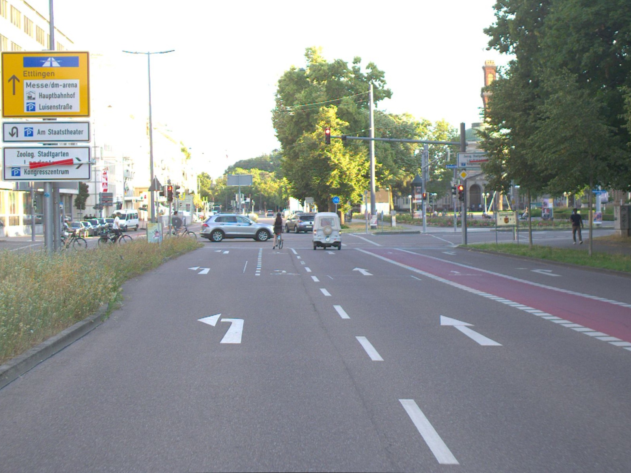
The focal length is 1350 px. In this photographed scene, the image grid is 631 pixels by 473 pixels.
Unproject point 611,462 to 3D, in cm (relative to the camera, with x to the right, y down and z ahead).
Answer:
(182, 138, 835)

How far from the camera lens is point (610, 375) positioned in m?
13.1

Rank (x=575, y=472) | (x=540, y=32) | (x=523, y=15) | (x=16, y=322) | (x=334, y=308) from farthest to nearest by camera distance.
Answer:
(x=523, y=15) → (x=540, y=32) → (x=334, y=308) → (x=16, y=322) → (x=575, y=472)

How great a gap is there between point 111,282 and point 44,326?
583 centimetres

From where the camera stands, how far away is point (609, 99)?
47653 mm

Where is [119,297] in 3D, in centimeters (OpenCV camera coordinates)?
(-317, 97, 2181)

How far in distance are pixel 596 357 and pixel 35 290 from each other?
6.44m

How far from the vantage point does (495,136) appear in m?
56.9

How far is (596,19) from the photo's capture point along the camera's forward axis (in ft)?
150

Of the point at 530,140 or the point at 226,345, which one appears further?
the point at 530,140

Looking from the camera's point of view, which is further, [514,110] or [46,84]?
[514,110]

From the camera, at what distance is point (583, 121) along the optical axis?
150 feet

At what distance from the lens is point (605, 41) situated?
151 feet

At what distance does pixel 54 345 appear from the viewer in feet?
45.7

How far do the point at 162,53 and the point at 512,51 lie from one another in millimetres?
16343

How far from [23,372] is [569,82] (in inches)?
1429

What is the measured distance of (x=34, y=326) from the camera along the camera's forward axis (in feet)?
44.5

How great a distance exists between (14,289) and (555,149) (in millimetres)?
41803

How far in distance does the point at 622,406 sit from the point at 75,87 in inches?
844

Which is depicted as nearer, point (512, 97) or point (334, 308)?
point (334, 308)

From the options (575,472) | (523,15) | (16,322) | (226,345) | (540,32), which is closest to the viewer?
(575,472)

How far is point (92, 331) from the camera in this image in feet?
54.9

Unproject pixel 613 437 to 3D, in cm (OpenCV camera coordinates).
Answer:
(205, 138, 935)
